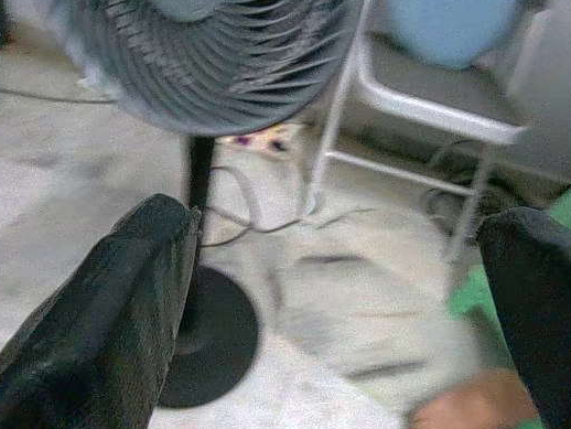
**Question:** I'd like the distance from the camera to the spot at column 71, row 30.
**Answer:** 36.3cm.

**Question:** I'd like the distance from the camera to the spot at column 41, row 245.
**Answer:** 90.3cm.

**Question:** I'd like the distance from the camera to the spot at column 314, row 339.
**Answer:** 89.1cm.

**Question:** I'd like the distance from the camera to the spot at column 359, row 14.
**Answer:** 33.0cm.

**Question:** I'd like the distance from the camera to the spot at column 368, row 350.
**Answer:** 89.9cm.

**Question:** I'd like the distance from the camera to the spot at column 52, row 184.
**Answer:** 100.4cm.

